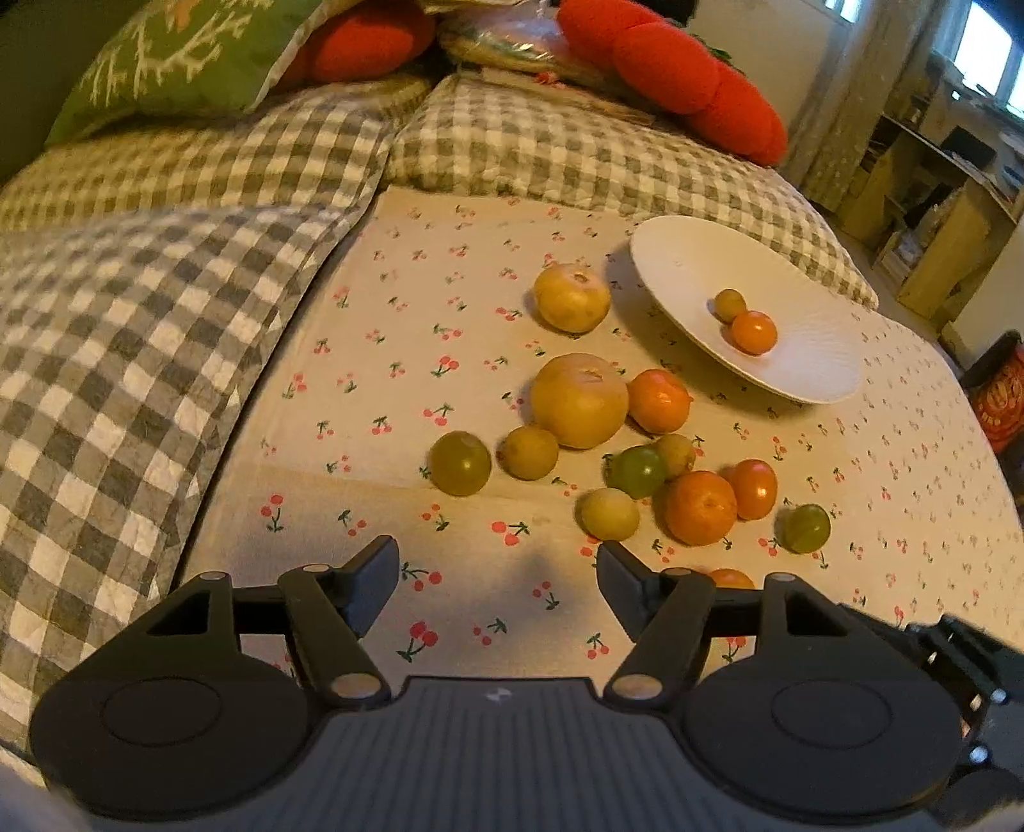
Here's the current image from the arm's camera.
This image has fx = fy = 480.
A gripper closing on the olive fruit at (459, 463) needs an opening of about 0.03 m.
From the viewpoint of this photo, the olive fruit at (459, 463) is 0.22 m away.
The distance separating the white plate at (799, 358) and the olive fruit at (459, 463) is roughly 0.29 m.
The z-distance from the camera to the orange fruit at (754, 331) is 0.31 m.
